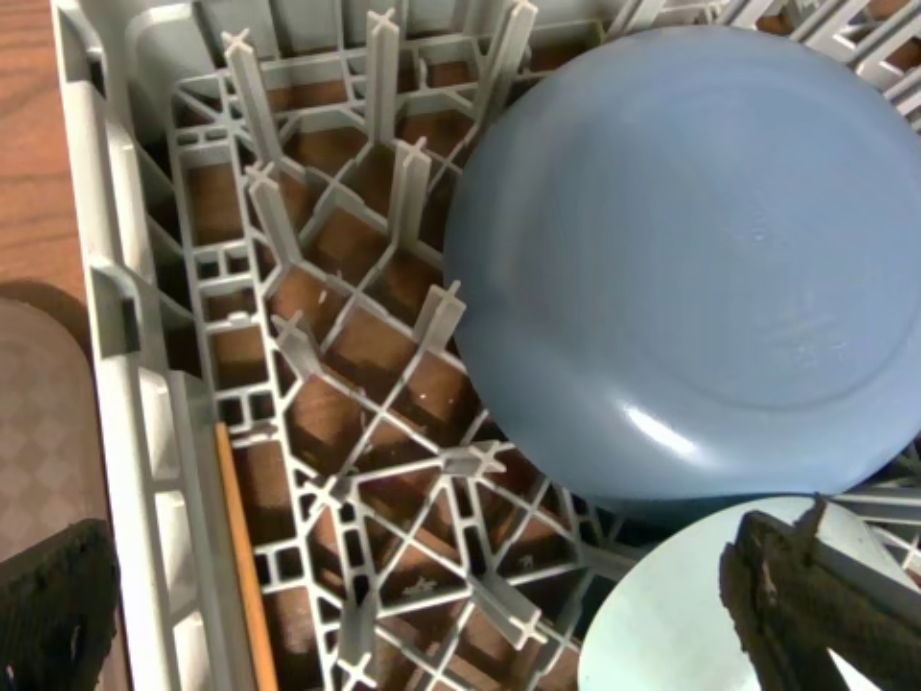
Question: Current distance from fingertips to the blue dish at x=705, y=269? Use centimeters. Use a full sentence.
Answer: Measured at the fingertips, my distance to the blue dish at x=705, y=269 is 15.5 centimetres.

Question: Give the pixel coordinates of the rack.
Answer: x=98, y=288

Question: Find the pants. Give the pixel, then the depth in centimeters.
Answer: This photo doesn't show any pants.

